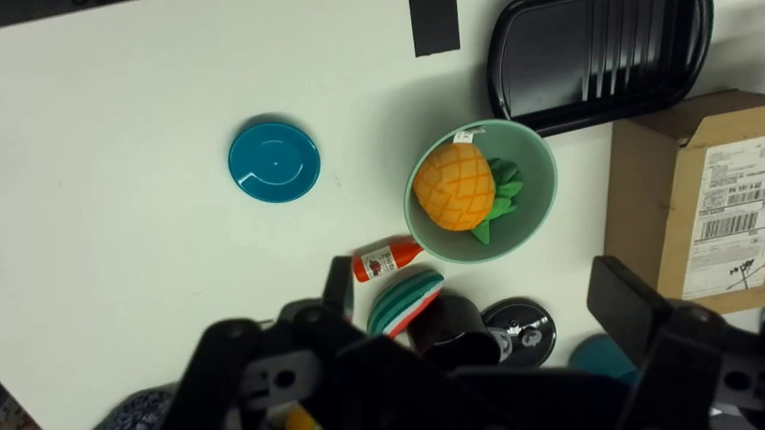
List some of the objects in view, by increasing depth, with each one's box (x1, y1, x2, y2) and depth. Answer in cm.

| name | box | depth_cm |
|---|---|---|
| orange pineapple plush toy | [413, 143, 495, 231] | 44.4 |
| green bowl | [404, 119, 557, 263] | 47.8 |
| cardboard box | [605, 91, 765, 313] | 48.4 |
| blue saucer | [228, 122, 320, 202] | 49.2 |
| black tray | [488, 0, 713, 136] | 49.5 |
| black mug | [408, 293, 500, 371] | 54.4 |
| red sauce bottle | [353, 241, 423, 282] | 54.7 |
| watermelon plush toy | [367, 269, 444, 338] | 56.5 |
| black round lid | [482, 298, 556, 368] | 63.2 |

